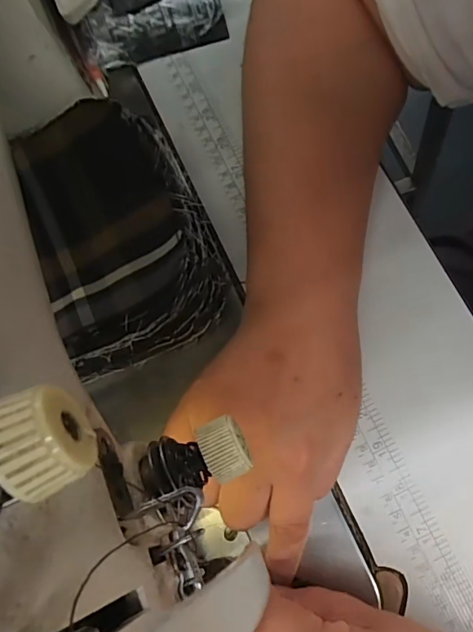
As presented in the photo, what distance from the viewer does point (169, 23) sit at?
14.12 inches

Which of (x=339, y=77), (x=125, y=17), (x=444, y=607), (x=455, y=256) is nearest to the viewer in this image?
(x=444, y=607)

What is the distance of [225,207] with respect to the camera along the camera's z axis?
12.60 inches

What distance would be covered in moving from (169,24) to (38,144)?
0.14 metres

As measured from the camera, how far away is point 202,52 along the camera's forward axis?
36.9cm

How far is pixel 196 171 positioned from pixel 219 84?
0.231 ft

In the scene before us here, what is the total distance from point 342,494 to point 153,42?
0.33 metres

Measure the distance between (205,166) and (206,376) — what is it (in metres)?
0.16

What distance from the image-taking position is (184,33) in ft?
1.20

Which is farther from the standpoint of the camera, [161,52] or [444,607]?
[161,52]

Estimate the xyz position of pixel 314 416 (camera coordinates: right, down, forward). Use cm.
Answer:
(3.8, 4.8, 21.0)

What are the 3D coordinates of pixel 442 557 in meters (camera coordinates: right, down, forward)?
(0.111, 0.130, 0.222)

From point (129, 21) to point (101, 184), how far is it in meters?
0.15

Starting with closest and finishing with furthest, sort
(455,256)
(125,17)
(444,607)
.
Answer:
(444,607), (125,17), (455,256)

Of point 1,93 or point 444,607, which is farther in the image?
point 1,93

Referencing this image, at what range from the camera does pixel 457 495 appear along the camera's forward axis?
23.3 centimetres

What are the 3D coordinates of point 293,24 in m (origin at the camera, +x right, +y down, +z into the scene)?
(0.035, -0.154, 0.267)

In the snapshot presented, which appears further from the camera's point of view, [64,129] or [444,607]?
[64,129]

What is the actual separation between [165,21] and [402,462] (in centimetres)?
33.3

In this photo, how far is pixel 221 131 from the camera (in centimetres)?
34.1

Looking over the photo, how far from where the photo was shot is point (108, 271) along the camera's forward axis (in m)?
0.26

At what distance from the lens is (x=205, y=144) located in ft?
1.12

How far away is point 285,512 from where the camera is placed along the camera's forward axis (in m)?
0.21
